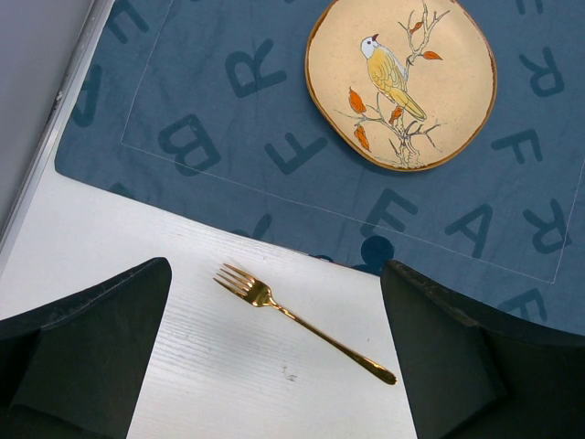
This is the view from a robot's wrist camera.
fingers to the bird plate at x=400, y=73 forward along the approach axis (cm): 27.8
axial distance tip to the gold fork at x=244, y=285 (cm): 9.3
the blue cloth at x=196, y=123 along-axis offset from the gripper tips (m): 0.216
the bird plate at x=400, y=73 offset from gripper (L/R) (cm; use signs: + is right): 12.2
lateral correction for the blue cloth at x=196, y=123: left
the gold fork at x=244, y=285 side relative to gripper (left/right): left
